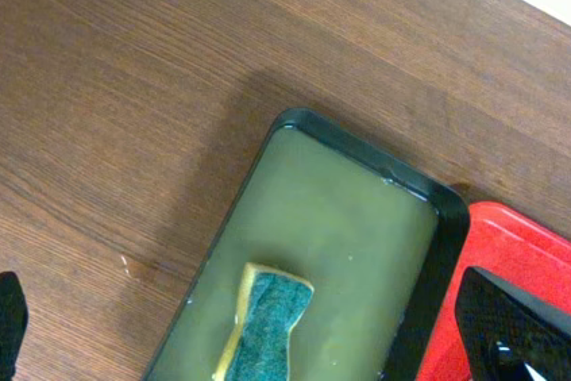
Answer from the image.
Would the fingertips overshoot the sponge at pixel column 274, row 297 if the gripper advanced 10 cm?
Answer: No
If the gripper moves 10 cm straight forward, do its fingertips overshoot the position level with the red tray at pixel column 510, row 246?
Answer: No
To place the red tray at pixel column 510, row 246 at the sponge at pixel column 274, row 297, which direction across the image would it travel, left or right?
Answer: Left
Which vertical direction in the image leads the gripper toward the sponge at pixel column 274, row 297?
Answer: Down
